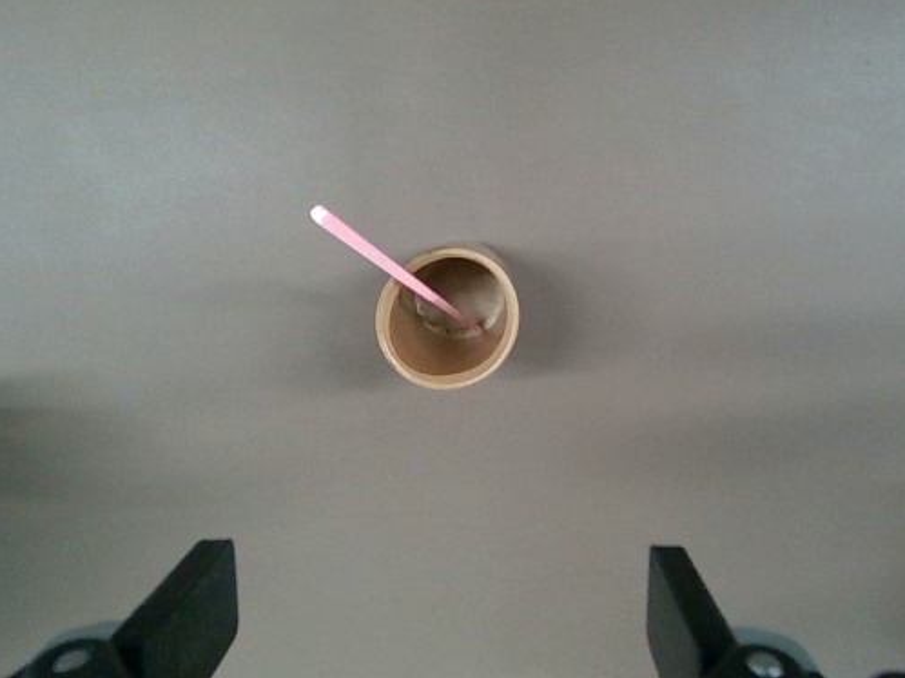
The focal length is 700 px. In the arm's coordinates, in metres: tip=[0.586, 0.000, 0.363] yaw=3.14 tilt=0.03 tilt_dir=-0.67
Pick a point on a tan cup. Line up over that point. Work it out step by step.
Tan cup: at (439, 354)
Where the gripper would land: (480, 364)
Error right in the image ≈ -0.028 m
Error up in the image ≈ -0.003 m
Image right, in the arm's axes = (cos(yaw), sin(yaw)) = (cos(3.14), sin(3.14)) = (-1.000, 0.002)
Image up, in the arm's axes = (-sin(yaw), cos(yaw)) = (-0.002, -1.000)
Move = error right · image right + error up · image up = -0.028 · (-1.000, 0.002) + (-0.003) · (-0.002, -1.000) = (0.028, 0.003) m
New position = tip + move = (0.586, 0.000) + (0.028, 0.003) = (0.614, 0.003) m
Distance to move = √(0.028² + 0.003²) = 0.028 m
Lined up already (within 0.02 m)? 0.028 ≥ 0.02, so no
